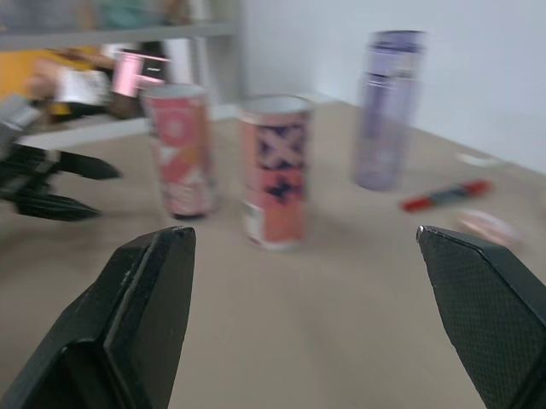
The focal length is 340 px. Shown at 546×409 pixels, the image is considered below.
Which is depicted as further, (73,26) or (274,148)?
(73,26)

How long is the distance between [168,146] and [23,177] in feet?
0.51

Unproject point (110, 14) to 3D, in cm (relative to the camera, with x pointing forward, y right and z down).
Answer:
(92.9, -46.5, -53.3)

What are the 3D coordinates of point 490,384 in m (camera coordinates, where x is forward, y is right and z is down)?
(0.069, 0.044, 0.038)

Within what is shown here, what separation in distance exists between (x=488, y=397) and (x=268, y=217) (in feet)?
0.91

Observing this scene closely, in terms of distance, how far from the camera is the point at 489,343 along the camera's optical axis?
6.9 centimetres

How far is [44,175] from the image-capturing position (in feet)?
1.20

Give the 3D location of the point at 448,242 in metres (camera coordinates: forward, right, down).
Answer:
(0.085, 0.044, 0.010)

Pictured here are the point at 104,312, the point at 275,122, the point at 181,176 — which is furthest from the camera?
the point at 181,176

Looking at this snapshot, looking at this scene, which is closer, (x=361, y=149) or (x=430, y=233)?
(x=430, y=233)

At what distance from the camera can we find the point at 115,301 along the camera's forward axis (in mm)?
59

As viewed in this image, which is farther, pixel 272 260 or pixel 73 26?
pixel 73 26

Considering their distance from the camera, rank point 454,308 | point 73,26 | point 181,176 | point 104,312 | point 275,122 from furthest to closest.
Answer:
point 73,26 → point 181,176 → point 275,122 → point 454,308 → point 104,312

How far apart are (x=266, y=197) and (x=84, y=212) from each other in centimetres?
20.5

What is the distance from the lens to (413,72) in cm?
40.8

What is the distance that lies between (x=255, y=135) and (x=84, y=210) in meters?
0.21

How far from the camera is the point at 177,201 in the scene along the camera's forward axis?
390 millimetres

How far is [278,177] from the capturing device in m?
0.32

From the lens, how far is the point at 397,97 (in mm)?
410

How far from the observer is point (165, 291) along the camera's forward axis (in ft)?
0.23

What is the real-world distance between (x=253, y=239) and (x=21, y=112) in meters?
0.28

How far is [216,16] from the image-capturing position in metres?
1.08
